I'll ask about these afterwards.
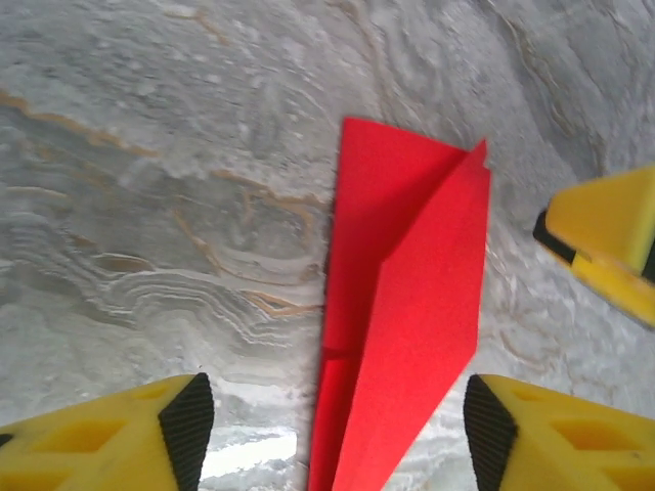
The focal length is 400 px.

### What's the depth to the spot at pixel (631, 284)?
14.1 cm

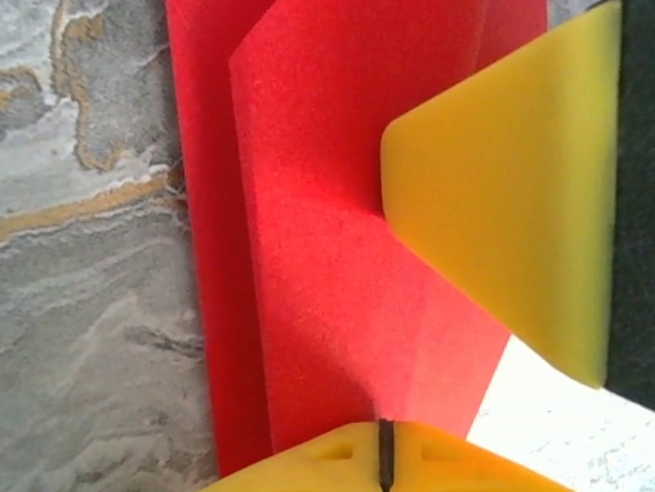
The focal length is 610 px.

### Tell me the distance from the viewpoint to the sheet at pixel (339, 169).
8.6 cm

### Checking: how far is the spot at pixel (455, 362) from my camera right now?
11.0 cm

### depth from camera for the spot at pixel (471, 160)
6.5 cm

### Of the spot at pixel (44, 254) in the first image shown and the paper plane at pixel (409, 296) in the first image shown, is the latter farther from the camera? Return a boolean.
True

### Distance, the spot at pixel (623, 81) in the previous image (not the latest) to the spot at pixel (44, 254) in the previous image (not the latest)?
36.2 cm

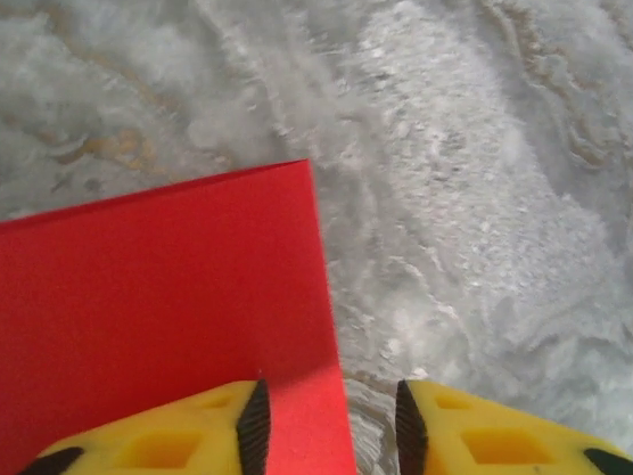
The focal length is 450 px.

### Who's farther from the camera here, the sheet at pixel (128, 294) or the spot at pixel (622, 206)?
The spot at pixel (622, 206)

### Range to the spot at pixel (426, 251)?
12.3 cm

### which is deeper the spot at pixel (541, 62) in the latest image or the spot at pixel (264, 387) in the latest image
The spot at pixel (541, 62) in the latest image

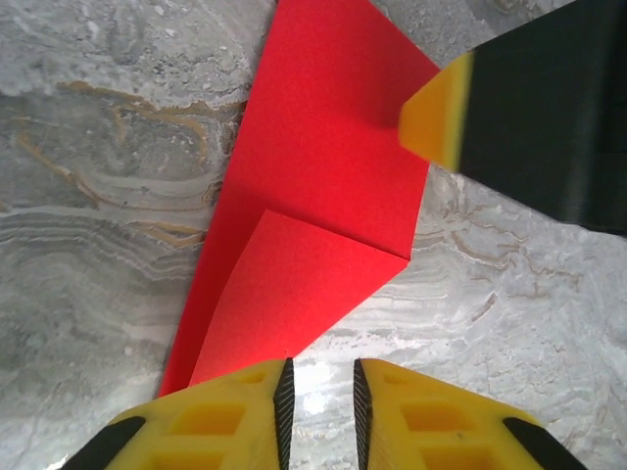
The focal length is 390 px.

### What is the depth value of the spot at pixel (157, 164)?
12.2 cm

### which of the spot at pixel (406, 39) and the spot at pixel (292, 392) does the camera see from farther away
The spot at pixel (406, 39)

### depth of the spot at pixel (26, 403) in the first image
11.2 cm

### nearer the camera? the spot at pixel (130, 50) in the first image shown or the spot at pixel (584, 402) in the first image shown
The spot at pixel (584, 402) in the first image shown

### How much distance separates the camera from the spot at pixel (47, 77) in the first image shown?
11.4 cm

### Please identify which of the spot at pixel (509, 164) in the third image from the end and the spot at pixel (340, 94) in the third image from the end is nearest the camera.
The spot at pixel (509, 164) in the third image from the end

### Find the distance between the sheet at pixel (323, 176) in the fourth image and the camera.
15.3 cm

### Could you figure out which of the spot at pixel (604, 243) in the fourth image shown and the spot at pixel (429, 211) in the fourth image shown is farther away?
The spot at pixel (604, 243) in the fourth image shown

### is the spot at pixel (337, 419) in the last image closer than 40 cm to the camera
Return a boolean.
True

